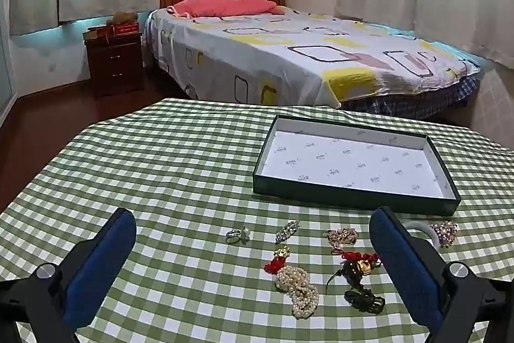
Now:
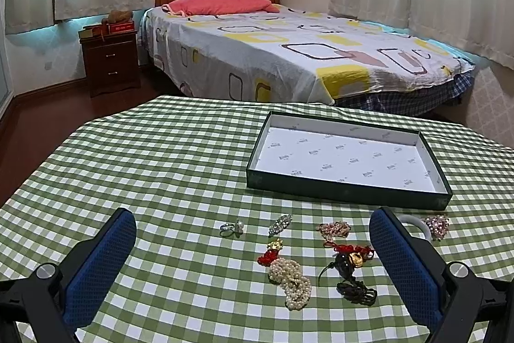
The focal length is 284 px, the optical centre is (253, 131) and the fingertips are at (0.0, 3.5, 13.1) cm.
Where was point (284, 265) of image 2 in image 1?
[291, 273]
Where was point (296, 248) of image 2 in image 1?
[303, 255]
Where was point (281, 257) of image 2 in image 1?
[288, 265]
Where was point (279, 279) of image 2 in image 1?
[286, 288]
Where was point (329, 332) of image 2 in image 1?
[337, 341]
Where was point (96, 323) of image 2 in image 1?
[98, 330]
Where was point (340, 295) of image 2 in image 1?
[348, 304]
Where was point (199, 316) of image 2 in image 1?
[204, 324]
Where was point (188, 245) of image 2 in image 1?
[193, 252]
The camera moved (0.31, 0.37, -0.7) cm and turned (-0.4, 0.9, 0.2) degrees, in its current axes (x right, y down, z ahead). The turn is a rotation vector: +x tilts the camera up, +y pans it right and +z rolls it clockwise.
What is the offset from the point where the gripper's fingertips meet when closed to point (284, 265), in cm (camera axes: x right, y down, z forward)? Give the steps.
Match in image 1: (291, 273)
Lens distortion: too large to triangulate
Depth ≈ 28.3 cm
Right of the camera ≈ 3.4 cm
Down from the camera ≈ 14.6 cm
From the fingertips = (right, down, depth) − fingertips = (3.4, 14.6, 28.3) − (0.0, 3.5, 13.1) = (3.4, 11.1, 15.2) cm
Between the fingers? no
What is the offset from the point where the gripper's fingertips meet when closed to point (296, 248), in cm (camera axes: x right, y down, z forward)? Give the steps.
Match in image 1: (303, 255)
Lens distortion: too large to triangulate
Depth ≈ 32.4 cm
Right of the camera ≈ 5.2 cm
Down from the camera ≈ 14.3 cm
From the fingertips = (right, down, depth) − fingertips = (5.2, 14.3, 32.4) − (0.0, 3.5, 13.1) = (5.2, 10.8, 19.3) cm
Between the fingers? no
